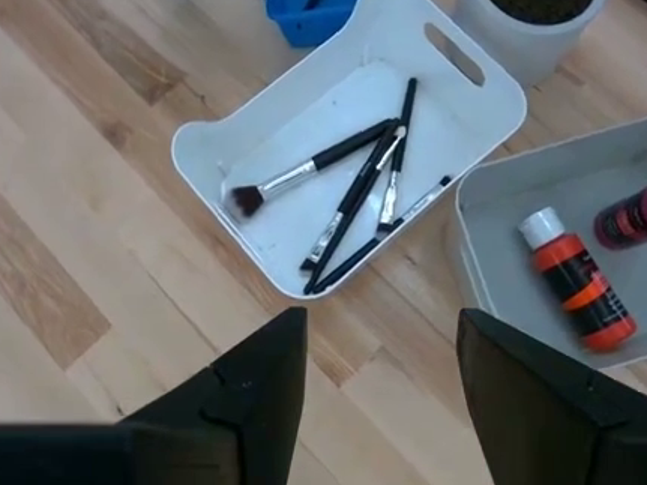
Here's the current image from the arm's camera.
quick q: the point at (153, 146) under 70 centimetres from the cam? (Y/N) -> Y
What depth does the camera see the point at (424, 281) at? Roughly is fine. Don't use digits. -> thirty-six centimetres
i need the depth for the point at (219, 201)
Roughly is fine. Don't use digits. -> thirty-five centimetres
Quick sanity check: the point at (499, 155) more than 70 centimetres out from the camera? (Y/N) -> N
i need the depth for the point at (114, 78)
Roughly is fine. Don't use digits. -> forty centimetres
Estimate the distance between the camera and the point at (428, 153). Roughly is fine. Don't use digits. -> thirty-seven centimetres
